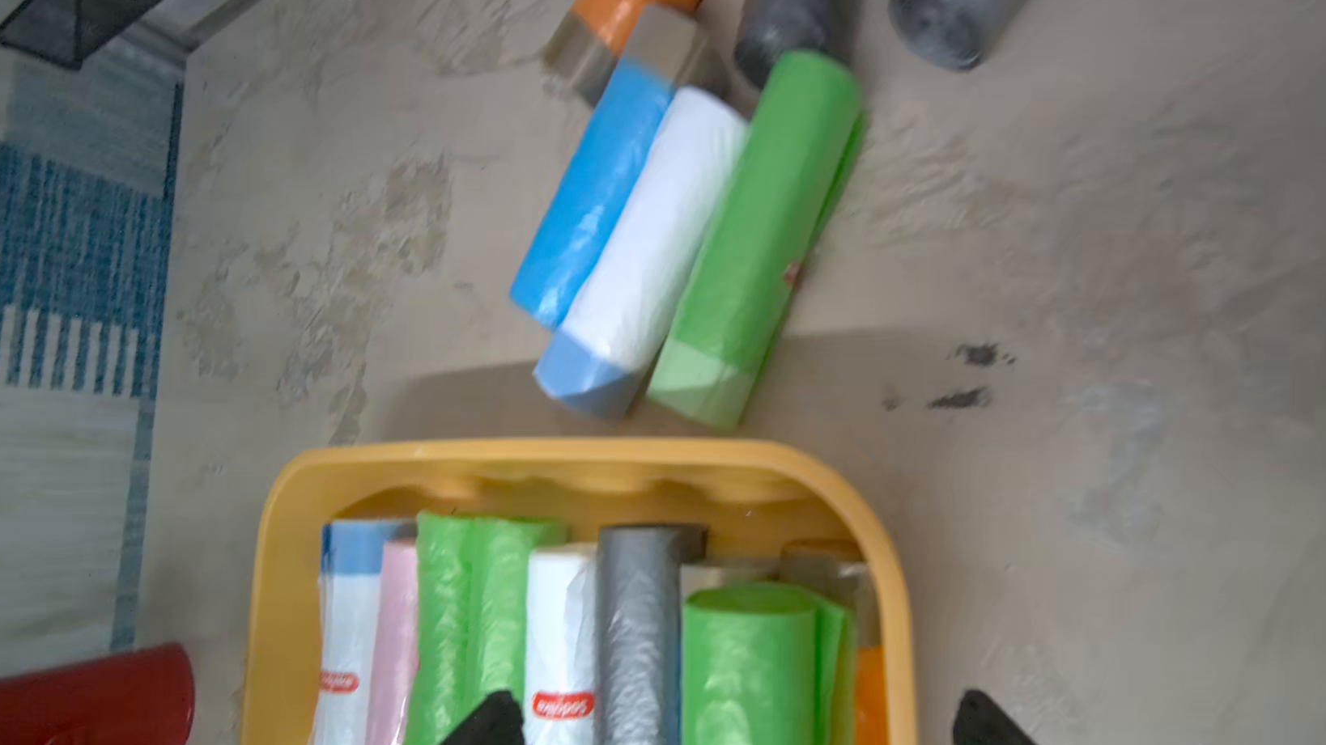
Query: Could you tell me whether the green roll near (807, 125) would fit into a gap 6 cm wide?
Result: Yes
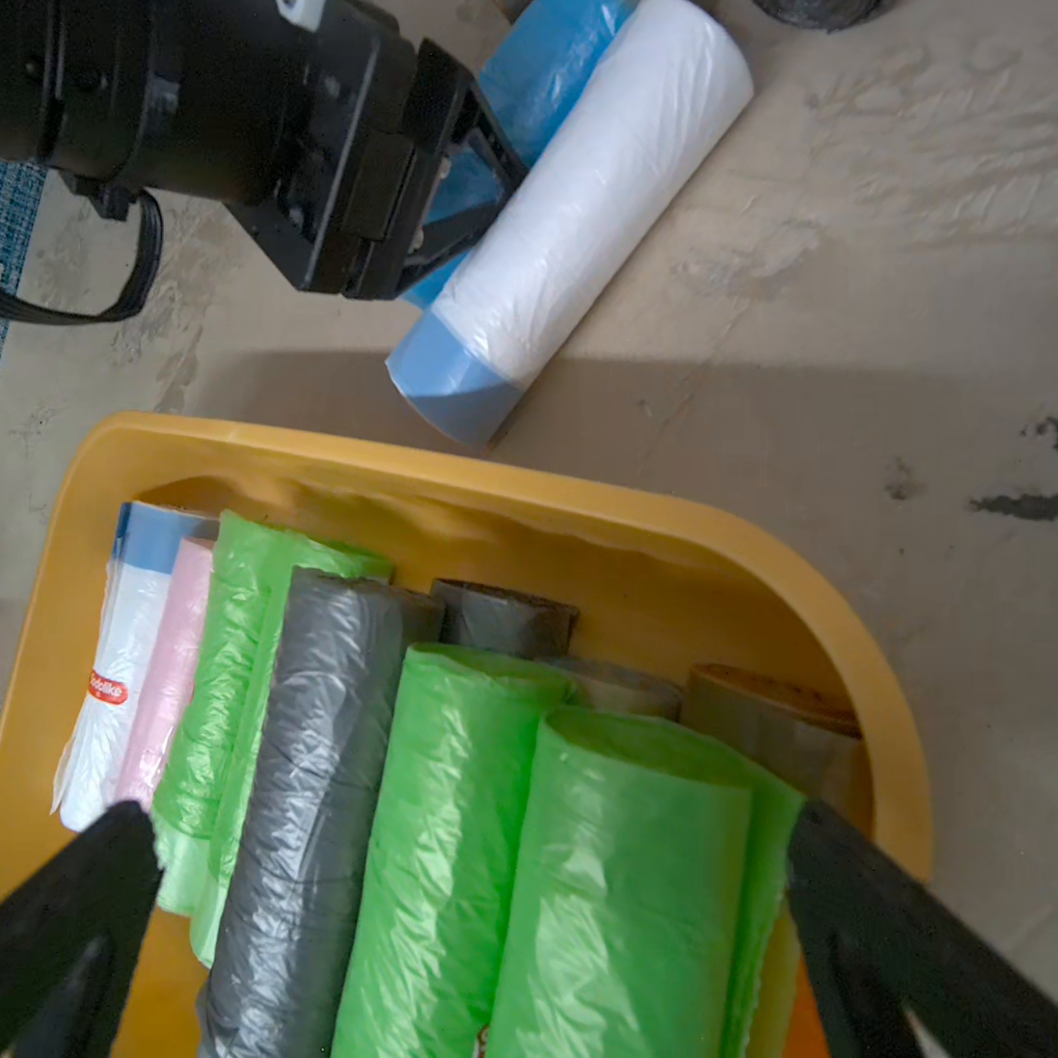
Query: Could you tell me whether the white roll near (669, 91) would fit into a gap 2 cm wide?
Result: No
